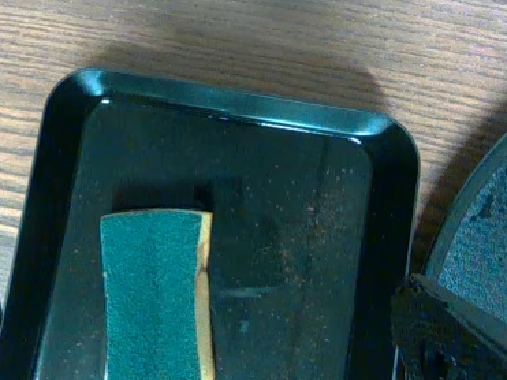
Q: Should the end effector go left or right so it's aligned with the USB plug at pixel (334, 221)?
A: No USB plug in view, so I can't say.
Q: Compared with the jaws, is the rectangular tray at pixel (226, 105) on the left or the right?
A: Right
